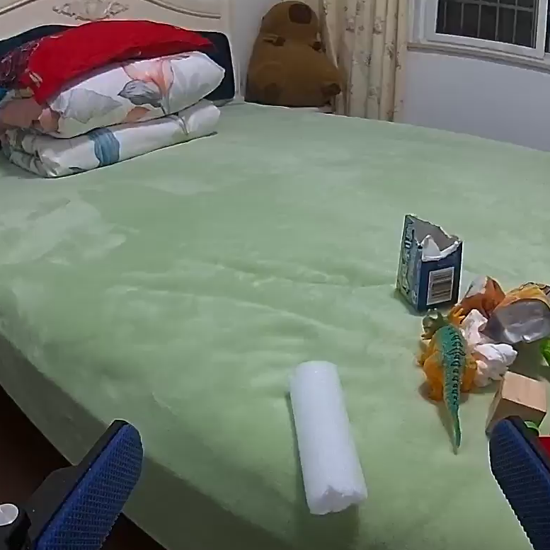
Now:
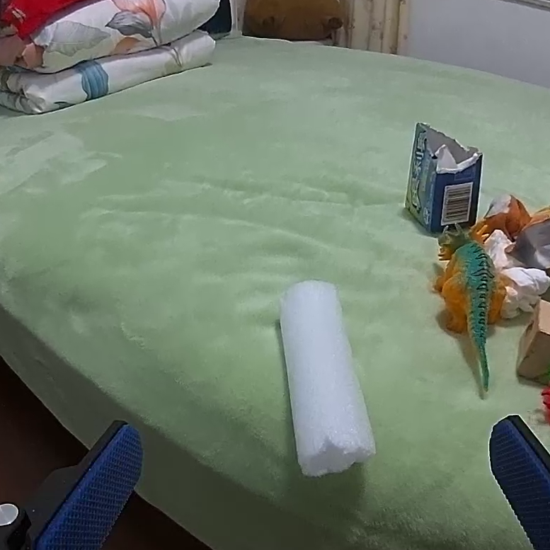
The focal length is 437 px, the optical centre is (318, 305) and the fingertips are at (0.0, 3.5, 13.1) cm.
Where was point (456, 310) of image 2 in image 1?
[435, 382]
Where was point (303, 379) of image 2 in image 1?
[310, 440]
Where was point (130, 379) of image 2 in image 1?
[160, 439]
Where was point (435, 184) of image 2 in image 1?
[421, 270]
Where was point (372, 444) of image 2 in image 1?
[365, 491]
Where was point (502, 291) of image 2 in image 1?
[473, 366]
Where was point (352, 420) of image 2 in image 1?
[350, 472]
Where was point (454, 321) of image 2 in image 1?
[434, 392]
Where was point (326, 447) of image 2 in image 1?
[329, 491]
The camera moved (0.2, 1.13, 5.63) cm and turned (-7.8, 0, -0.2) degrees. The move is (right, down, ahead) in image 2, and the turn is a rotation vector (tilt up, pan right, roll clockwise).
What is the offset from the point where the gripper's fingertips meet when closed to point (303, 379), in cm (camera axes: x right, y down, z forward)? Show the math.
Match in image 1: (310, 440)
Lens distortion: small
Without the rotation = (310, 440) rotated by (7.8, 0, 0.2) degrees = (310, 377)
Parallax in x = 310 - 303 = 7 px, too small to triangulate
Depth by eye ≈ 21.2 cm
Right of the camera = (x - centre x) · depth / focal length = (303 - 318) · 21.2 / 437 = -0.7 cm
Down from the camera = (y - centre y) · depth / focal length = (379 - 305) · 21.2 / 437 = 3.6 cm
Offset = (right, down, depth) - fingertips = (-0.7, 3.6, 21.2) - (0.0, 3.5, 13.1) = (-0.7, 0.1, 8.1) cm
Between the fingers? no
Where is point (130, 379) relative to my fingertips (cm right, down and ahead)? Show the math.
Match in image 1: (160, 439)
Lens distortion: noticeable, but triangulation still works here
Without the rotation = (160, 439) rotated by (7.8, 0, 0.2) degrees = (165, 376)
Parallax in x = 165 - 130 = 35 px
Pixels from centre = 165 - 318 = -153 px
Depth = (focal length · move right - pixels from centre · move ahead) / parallax = (437 · 0.2 - (-153) · 5.63) / 35 = (87.4 - (-861.39)) / 35 = 948.79 / 35 = 27.1 cm
Right of the camera ≈ -12.6 cm
Down from the camera ≈ 5.0 cm
Offset = (right, down, depth) - fingertips = (-12.6, 5.0, 27.1) - (0.0, 3.5, 13.1) = (-12.6, 1.5, 14.0) cm
Between the fingers? no
